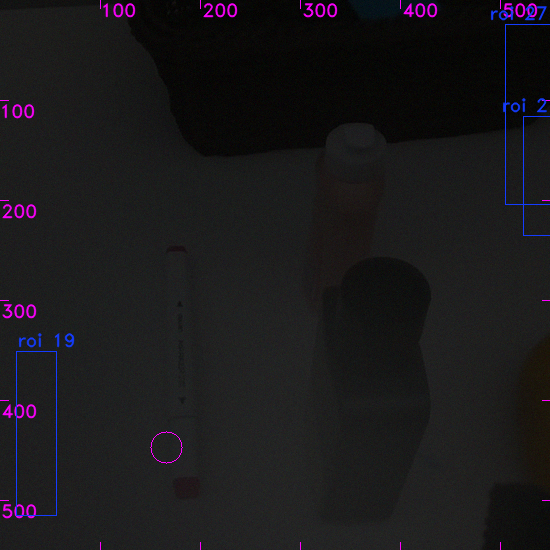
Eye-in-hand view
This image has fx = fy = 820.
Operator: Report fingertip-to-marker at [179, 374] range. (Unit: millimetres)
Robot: 291 mm
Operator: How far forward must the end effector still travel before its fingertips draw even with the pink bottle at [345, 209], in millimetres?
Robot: 273 mm
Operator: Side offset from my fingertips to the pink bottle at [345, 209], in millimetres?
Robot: Right by 68 mm
